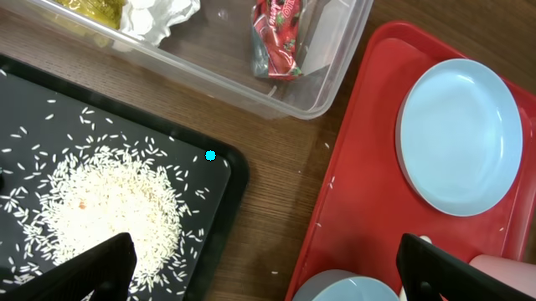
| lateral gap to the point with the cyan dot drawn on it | 0.054 meters to the left |
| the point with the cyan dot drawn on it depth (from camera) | 0.258 meters |
